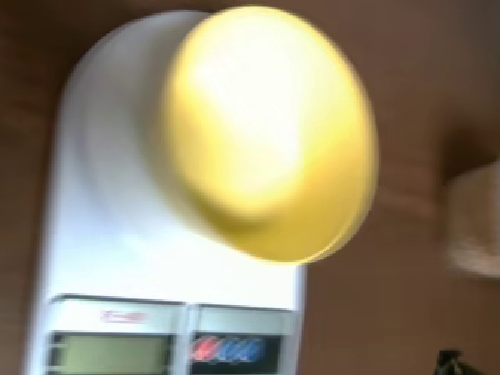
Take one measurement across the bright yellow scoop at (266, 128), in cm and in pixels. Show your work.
Actual size: about 12.0 cm
Endpoints: (192, 29), (347, 237)
Size in the image = sqrt((347 - 192)^2 + (237 - 29)^2) = 259 px
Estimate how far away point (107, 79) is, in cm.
23.1
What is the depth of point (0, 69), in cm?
23.9
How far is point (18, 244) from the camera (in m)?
0.236
